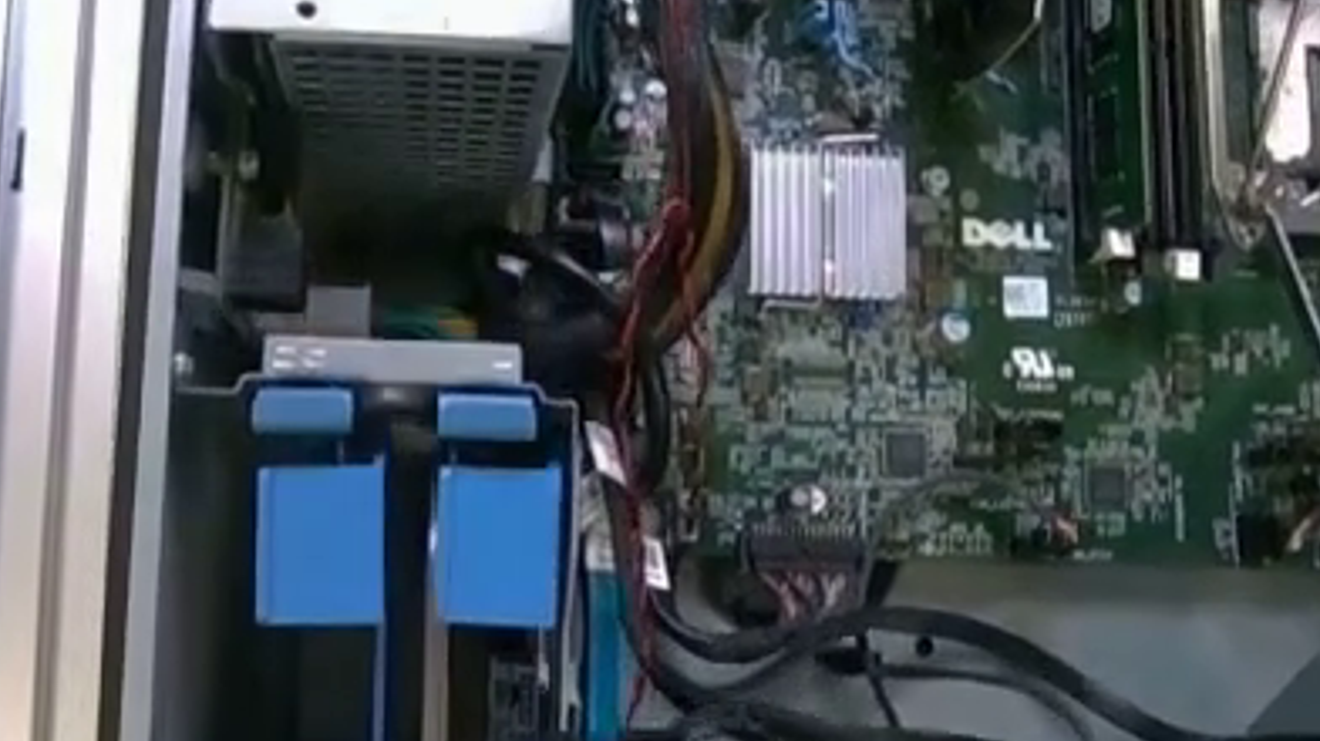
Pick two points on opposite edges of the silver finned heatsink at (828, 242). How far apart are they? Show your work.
True size ≈ 4.3 cm
Opposite edges: (828, 146), (828, 298)
Size in the image = 298 - 146 = 152 px
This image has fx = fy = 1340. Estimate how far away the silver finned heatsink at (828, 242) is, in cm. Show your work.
Distance = focal length · true size / size in the image = 1340 · 4.3 / 152 = 37.9 cm
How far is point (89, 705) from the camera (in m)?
0.37
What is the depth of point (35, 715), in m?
0.36
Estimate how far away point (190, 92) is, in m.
0.22
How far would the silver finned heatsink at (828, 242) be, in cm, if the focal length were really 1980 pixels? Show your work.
Distance = focal length · true size / size in the image = 1980 · 4.3 / 152 = 56.0 cm
